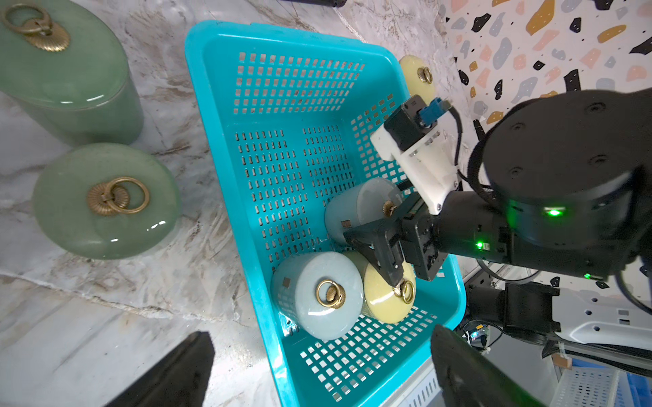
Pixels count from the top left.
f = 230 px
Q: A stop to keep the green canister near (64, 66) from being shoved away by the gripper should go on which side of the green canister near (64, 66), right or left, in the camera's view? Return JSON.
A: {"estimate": "left"}
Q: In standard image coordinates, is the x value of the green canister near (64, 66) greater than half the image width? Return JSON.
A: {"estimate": "no"}
